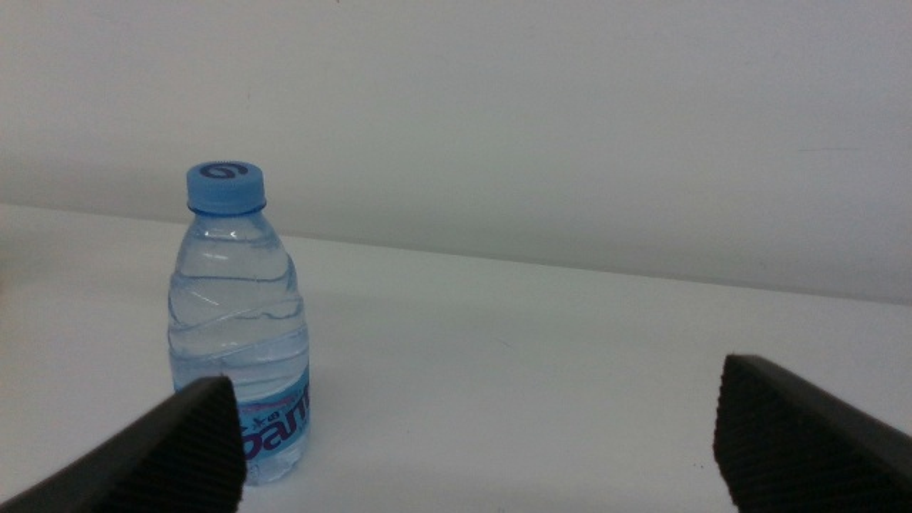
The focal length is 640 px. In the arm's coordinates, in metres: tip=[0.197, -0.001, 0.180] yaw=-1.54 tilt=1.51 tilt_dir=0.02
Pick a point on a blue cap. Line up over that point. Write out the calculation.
Blue cap: at (225, 193)
Going straight down, the gripper lands: below the picture
Gap right in the picture: about -0.101 m
Gap up in the picture: about 0.161 m
Picture right, in the arm's axes = (cos(yaw), sin(yaw)) = (cos(-1.54), sin(-1.54)) = (0.031, -1.000)
Picture up, in the arm's axes = (-sin(yaw), cos(yaw)) = (1.000, 0.031)
Move = gap right * picture right + gap up * picture up = -0.101 * (0.031, -1.000) + 0.161 * (1.000, 0.031) = (0.158, 0.106) m
Target = tip + move = (0.197, -0.001) + (0.158, 0.106) = (0.355, 0.105) m
Length of the move = sqrt(0.158^2 + 0.106^2) = 0.190 m
Lined up to begin with (within 0.02 m)? 0.190 >= 0.02, so no
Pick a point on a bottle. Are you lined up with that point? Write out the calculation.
Bottle: at (238, 339)
Going straight down, the gripper lands: below the picture
Gap right in the picture: about -0.095 m
Gap up in the picture: about 0.156 m
Picture right, in the arm's axes = (cos(yaw), sin(yaw)) = (cos(-1.54), sin(-1.54)) = (0.031, -1.000)
Picture up, in the arm's axes = (-sin(yaw), cos(yaw)) = (1.000, 0.031)
Move = gap right * picture right + gap up * picture up = -0.095 * (0.031, -1.000) + 0.156 * (1.000, 0.031) = (0.153, 0.100) m
Target = tip + move = (0.197, -0.001) + (0.153, 0.100) = (0.350, 0.099) m
Length of the move = sqrt(0.153^2 + 0.100^2) = 0.183 m
Lined up (within 0.02 m)? 0.183 >= 0.02, so no
